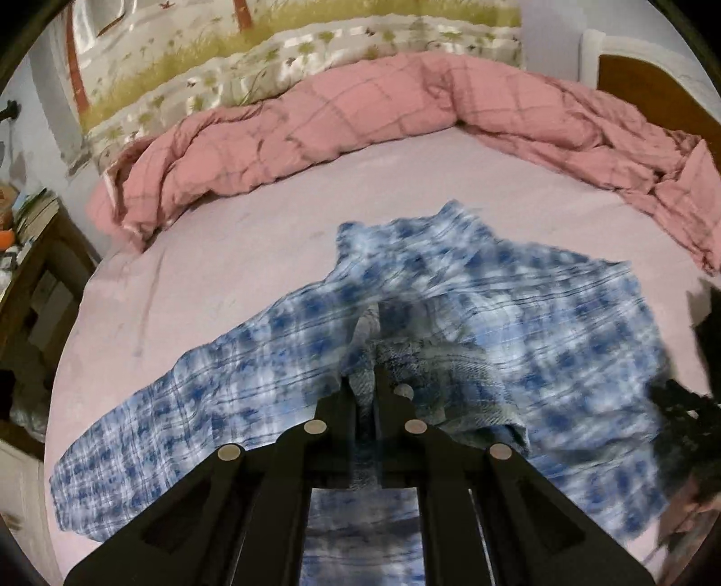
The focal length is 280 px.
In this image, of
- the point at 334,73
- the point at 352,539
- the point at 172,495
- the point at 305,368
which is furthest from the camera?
the point at 334,73

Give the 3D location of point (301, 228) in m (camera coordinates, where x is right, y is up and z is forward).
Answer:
(-0.085, 0.108, 0.397)

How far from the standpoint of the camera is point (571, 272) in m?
0.240

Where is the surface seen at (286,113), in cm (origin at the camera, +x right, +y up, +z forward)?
(-15.2, 39.6, 47.4)

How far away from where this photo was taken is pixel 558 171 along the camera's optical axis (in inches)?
15.59

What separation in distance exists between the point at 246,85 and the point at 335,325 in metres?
0.774

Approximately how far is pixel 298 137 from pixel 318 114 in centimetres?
6.5

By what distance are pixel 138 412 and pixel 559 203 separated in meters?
0.684

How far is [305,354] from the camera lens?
0.269 metres

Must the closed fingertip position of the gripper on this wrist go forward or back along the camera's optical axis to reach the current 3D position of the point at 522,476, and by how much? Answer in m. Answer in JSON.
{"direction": "back", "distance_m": 0.081}

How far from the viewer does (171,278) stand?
397mm

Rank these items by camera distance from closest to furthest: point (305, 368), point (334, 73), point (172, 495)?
point (172, 495) < point (305, 368) < point (334, 73)

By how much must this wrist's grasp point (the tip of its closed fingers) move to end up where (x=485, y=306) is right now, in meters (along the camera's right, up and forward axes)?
(0.115, 0.030, 0.103)

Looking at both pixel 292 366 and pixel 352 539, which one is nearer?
pixel 352 539

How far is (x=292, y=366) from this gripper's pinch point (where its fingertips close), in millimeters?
152

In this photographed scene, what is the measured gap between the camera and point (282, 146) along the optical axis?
48.2 centimetres

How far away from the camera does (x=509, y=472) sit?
0.052m

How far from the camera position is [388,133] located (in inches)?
20.24

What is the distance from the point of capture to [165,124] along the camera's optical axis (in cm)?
52.6

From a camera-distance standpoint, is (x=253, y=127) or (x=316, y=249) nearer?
(x=316, y=249)

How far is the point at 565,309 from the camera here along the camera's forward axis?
8.98 inches

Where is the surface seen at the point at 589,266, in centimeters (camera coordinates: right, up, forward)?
(26.5, 4.1, 23.6)

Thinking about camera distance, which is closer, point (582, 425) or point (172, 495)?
point (172, 495)

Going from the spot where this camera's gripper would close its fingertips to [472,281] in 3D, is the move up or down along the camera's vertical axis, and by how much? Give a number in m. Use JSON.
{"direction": "up", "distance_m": 0.056}

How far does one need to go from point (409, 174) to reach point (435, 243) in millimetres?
203

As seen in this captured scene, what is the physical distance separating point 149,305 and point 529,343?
0.530 meters

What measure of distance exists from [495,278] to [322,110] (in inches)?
18.10
